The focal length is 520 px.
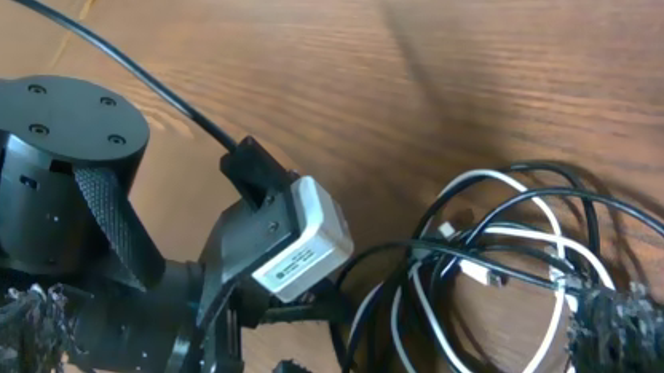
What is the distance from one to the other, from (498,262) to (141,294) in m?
0.190

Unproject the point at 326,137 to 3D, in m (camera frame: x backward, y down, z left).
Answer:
(-0.413, -0.039, 0.005)

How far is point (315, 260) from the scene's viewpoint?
0.226 m

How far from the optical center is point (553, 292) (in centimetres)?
27.5

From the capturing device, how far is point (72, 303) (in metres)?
0.215

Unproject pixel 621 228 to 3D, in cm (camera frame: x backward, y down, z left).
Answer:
(-26.8, 2.1, -14.4)

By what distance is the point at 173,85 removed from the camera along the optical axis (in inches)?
23.40

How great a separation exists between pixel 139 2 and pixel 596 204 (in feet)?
2.321

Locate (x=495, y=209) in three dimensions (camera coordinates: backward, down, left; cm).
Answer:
(-29.2, 1.2, -9.0)

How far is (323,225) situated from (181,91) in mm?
414

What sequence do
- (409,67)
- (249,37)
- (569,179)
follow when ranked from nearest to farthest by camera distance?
(569,179)
(409,67)
(249,37)

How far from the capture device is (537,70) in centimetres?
32.8

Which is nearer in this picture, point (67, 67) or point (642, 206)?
point (642, 206)

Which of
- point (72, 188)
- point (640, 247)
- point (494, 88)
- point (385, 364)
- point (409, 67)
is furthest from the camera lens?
point (409, 67)

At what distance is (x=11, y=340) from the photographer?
8.2 centimetres

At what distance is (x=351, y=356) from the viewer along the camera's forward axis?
0.320 m

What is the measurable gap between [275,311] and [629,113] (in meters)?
0.230

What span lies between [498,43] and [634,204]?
0.141 metres

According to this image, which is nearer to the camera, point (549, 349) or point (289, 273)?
point (289, 273)

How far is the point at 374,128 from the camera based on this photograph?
387mm

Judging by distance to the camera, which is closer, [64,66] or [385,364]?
[385,364]

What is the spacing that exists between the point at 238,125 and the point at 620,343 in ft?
1.419

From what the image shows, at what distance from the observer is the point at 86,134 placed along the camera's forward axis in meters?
0.188
